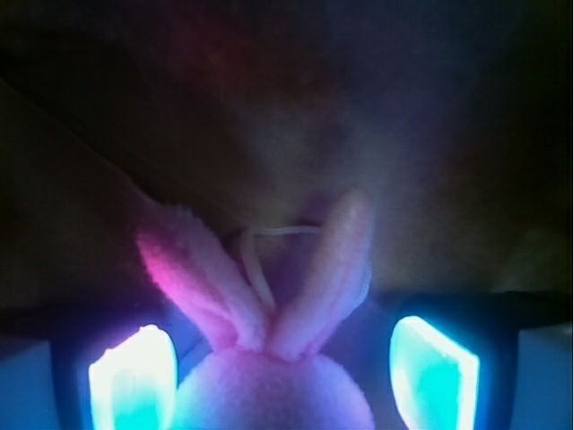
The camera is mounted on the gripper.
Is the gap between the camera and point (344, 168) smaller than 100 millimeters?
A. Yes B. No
A.

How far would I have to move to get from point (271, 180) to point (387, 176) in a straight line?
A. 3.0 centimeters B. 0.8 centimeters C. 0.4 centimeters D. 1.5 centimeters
A.

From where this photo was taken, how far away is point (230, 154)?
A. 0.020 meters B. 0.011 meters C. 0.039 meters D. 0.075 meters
D.

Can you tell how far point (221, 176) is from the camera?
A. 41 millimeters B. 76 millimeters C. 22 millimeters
B.

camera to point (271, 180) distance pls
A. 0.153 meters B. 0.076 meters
B.

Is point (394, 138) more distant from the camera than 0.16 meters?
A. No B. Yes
A.

